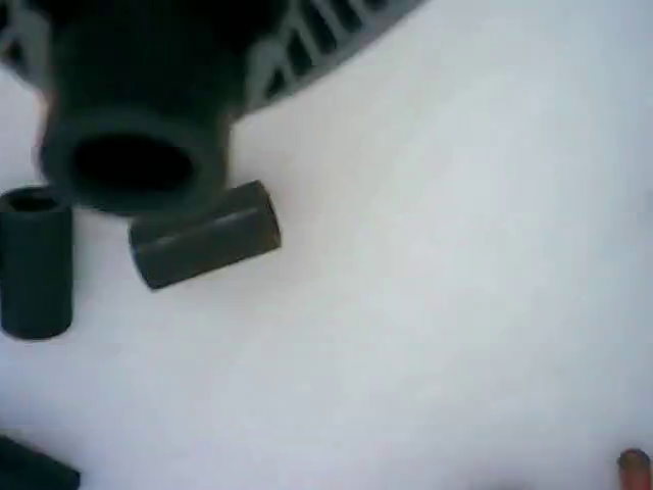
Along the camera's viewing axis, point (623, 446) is 8.9 in out.
